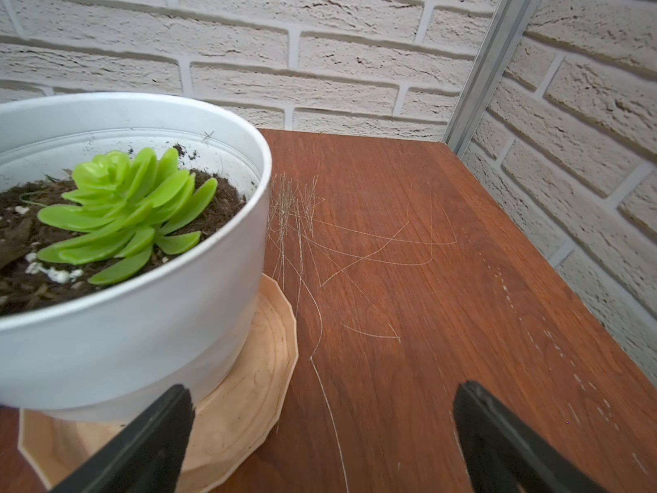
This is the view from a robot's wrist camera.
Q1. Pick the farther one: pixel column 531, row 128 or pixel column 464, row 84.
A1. pixel column 464, row 84

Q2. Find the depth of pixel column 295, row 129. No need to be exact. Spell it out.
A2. four hundred thirty-nine millimetres

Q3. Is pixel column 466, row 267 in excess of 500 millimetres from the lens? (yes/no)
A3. no

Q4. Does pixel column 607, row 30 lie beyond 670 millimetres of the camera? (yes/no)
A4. no

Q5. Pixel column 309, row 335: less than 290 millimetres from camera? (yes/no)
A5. yes

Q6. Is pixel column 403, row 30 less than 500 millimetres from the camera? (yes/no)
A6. yes

